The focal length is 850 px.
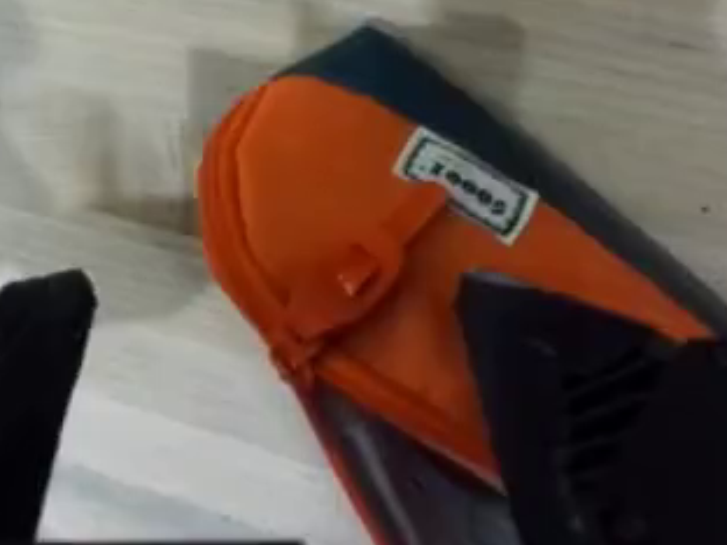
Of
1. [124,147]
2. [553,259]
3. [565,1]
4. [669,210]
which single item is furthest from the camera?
[124,147]

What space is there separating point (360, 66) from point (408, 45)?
0.02 m

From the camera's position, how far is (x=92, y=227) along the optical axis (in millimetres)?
318

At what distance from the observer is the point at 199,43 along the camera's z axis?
27.2 centimetres

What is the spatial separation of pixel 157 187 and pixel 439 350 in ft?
0.46

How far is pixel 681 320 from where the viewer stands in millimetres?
221

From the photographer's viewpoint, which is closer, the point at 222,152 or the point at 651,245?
the point at 222,152

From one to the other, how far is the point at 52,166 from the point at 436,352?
6.99 inches

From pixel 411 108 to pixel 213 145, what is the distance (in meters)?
0.06

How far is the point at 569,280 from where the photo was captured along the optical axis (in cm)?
21.7

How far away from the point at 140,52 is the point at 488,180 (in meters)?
0.13

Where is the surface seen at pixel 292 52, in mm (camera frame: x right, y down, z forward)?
(-23, -70, 267)

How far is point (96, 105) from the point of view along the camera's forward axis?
0.29 meters

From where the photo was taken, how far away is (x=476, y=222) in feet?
0.74

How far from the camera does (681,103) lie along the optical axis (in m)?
0.25

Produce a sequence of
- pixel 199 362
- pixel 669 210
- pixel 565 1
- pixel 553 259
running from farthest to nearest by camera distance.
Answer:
pixel 199 362 → pixel 669 210 → pixel 565 1 → pixel 553 259

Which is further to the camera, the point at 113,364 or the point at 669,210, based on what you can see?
the point at 113,364

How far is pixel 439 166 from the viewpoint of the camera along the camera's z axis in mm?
226

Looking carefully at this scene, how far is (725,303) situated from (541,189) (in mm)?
70

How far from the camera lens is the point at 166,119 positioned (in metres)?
0.29

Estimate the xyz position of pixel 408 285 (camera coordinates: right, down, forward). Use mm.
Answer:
(11, 3, 211)

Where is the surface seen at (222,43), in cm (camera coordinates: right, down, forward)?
(-4.6, -7.4, 27.0)

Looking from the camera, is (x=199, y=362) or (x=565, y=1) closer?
(x=565, y=1)
